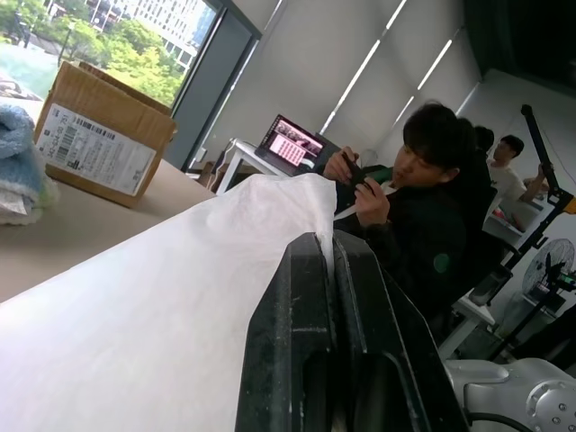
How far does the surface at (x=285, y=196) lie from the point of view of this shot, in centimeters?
11.9
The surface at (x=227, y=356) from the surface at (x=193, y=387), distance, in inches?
0.4
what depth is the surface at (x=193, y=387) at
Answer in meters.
0.078
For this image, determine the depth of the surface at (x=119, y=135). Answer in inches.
16.6
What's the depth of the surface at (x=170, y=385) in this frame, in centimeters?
8.0
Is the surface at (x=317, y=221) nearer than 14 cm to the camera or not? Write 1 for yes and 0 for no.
1
